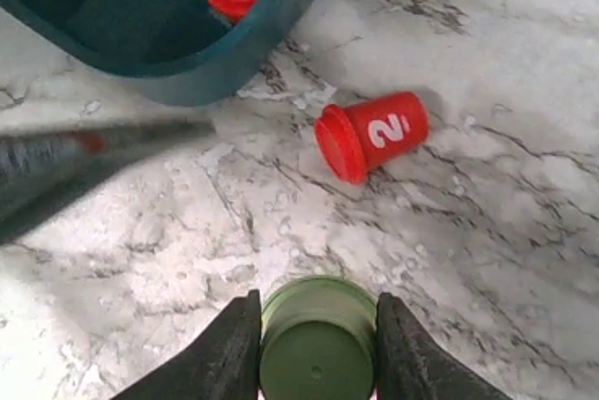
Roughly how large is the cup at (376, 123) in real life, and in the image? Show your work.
True size: about 4.8 cm
Edge pixels: (325, 157), (417, 96)
Size in pixels = sqrt((417 - 325)^2 + (157 - 96)^2) = 110 px
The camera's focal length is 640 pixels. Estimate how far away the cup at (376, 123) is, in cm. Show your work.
Distance from the camera = focal length * true size / size in pixels = 640 * 4.8 / 110 = 27.9 cm
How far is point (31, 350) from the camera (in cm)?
29.0
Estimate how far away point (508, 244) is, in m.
0.286
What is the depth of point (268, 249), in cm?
29.2
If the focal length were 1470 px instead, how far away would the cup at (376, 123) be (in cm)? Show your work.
Distance from the camera = focal length * true size / size in pixels = 1470 * 4.8 / 110 = 64.1 cm
